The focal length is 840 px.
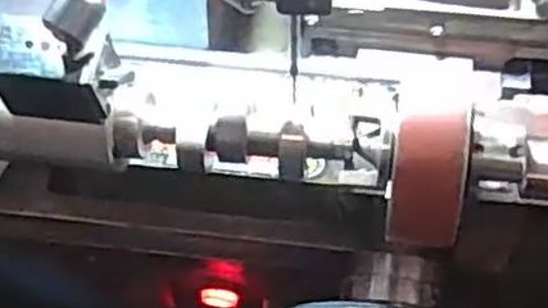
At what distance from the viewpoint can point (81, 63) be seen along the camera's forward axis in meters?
0.350

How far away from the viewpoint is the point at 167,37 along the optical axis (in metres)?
0.573

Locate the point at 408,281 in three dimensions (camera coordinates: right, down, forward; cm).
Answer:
(8.1, 7.6, 49.7)

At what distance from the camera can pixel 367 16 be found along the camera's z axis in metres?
0.526

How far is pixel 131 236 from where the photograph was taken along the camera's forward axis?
0.601 meters

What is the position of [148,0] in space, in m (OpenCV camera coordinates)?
(-0.083, -0.102, 0.563)

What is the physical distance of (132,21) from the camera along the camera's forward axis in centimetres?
56.6

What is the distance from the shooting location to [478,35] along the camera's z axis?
1.735 feet

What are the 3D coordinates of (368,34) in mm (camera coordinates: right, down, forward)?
(61, -77, 535)

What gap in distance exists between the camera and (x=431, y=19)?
0.526 metres

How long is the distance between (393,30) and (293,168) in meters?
0.188

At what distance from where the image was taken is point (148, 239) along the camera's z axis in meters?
0.599

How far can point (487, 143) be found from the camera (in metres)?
0.362
